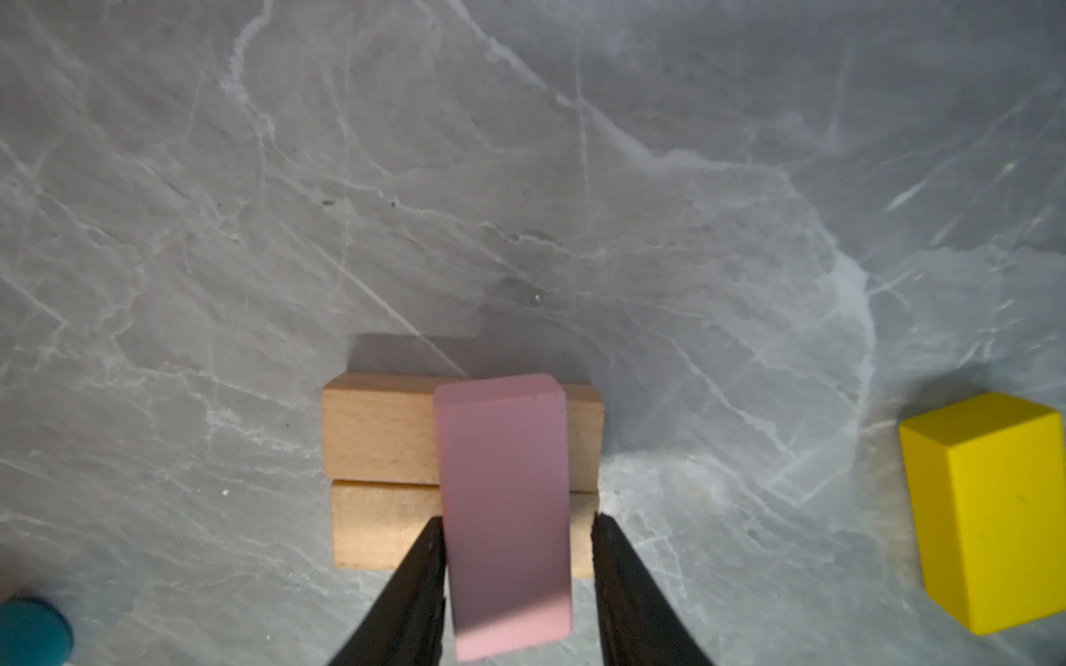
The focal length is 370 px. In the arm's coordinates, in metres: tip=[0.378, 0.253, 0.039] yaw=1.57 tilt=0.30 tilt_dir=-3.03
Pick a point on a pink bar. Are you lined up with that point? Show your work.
Pink bar: at (501, 419)
Spot straight below the gripper: (516, 536)
Error right in the picture ~ -0.003 m
Error up in the picture ~ 0.031 m
Picture right, in the arm's axes = (cos(yaw), sin(yaw)) = (cos(1.57), sin(1.57)) = (0.001, 1.000)
Picture up, in the arm's axes = (-sin(yaw), cos(yaw)) = (-1.000, 0.001)
Move = error right * picture right + error up * picture up = -0.003 * (0.001, 1.000) + 0.031 * (-1.000, 0.001) = (-0.031, -0.003) m
Target = tip + move = (0.378, 0.253) + (-0.031, -0.003) = (0.347, 0.250) m
Length of the move = sqrt((-0.031)**2 + (-0.003)**2) = 0.031 m
Lined up (within 0.02 m)? 0.031 >= 0.02, so no
